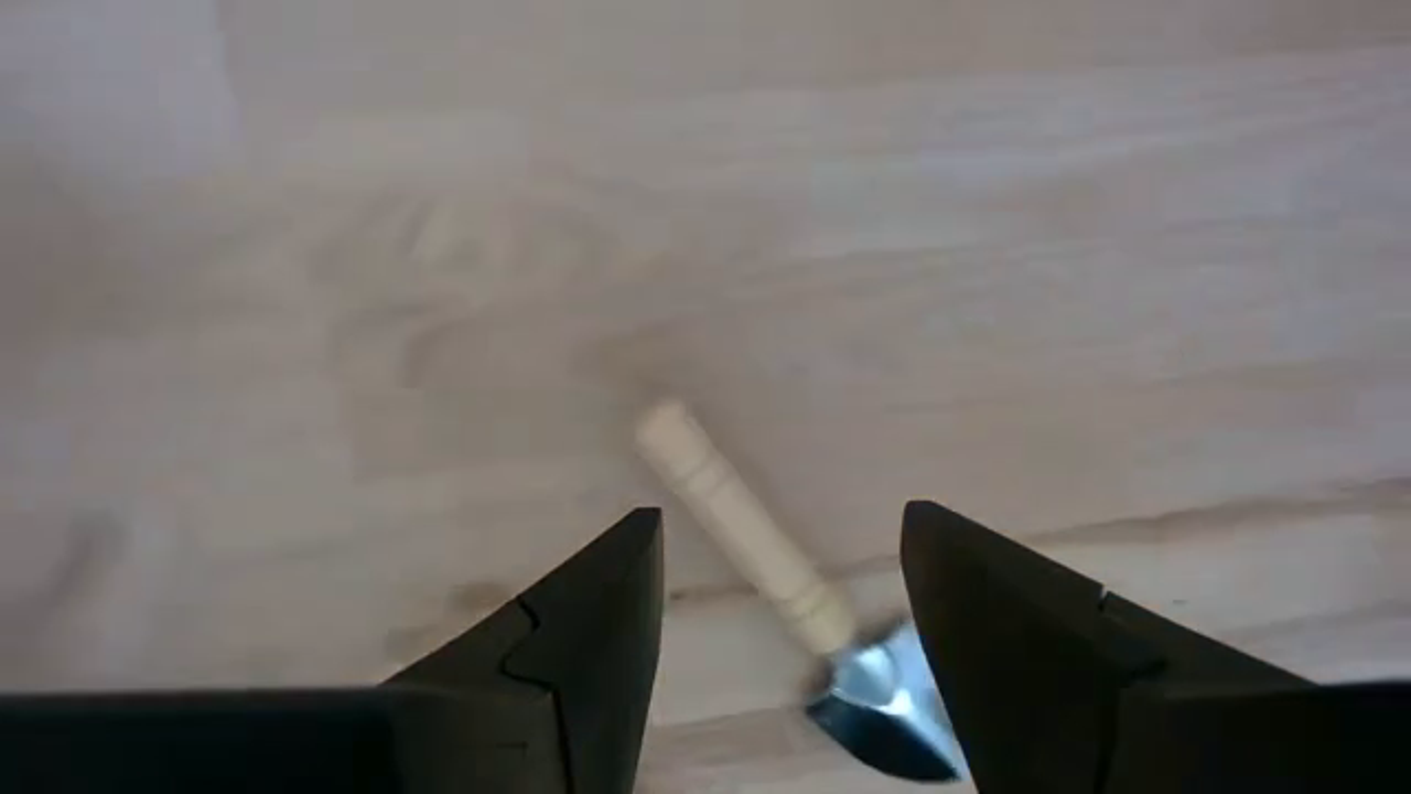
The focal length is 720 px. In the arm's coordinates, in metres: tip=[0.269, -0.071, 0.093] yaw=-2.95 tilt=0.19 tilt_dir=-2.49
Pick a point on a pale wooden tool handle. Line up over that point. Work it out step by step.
Pale wooden tool handle: at (677, 451)
Where the gripper would land: (685, 375)
Error right in the image ≈ -0.003 m
Error up in the image ≈ -0.024 m
Image right, in the arm's axes = (cos(yaw), sin(yaw)) = (cos(-2.95), sin(-2.95)) = (-0.982, -0.190)
Image up, in the arm's axes = (-sin(yaw), cos(yaw)) = (0.190, -0.982)
Move = error right × image right + error up × image up = -0.003 × (-0.982, -0.190) + (-0.024) × (0.190, -0.982) = (-0.002, 0.024) m
Goal = tip + move = (0.269, -0.071) + (-0.002, 0.024) = (0.267, -0.047) m
Length of the move = √((-0.002)² + 0.024²) = 0.024 m
Already lined up (within 0.02 m)? 0.024 ≥ 0.02, so no
